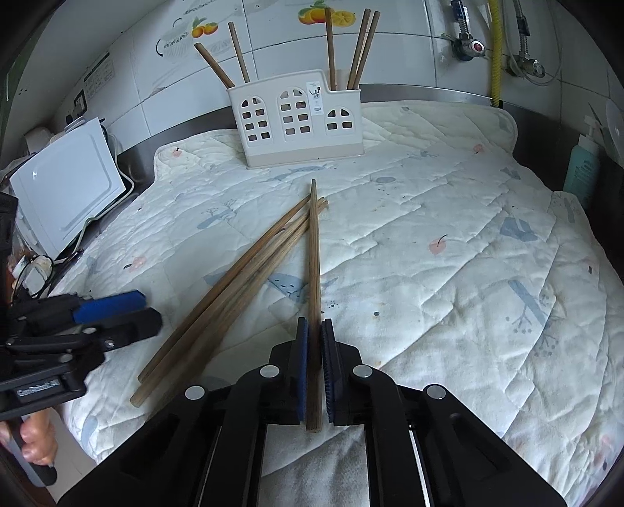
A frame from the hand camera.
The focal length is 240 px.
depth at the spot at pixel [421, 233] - 0.179 metres
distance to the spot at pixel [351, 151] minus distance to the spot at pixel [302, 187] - 0.059 metres
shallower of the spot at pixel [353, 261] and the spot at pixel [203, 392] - the spot at pixel [203, 392]
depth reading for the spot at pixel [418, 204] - 0.212 metres
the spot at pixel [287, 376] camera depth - 0.076 metres
